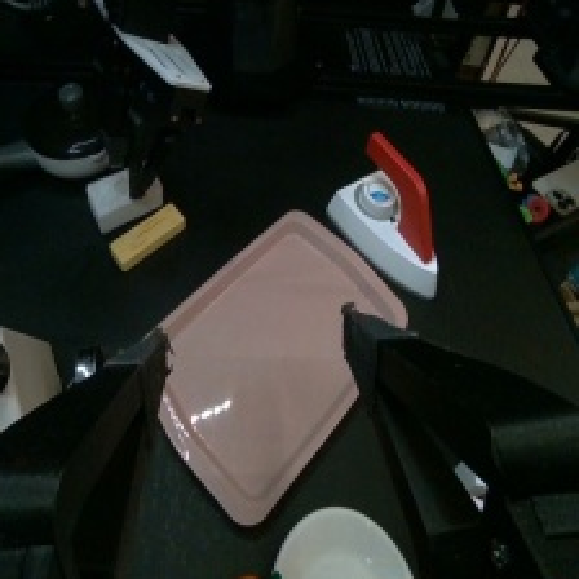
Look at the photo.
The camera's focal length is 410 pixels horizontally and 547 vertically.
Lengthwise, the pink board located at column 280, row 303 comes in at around 8.7 inches.
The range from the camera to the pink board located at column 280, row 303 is 15.4 inches.
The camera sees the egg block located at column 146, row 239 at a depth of 16.3 inches.
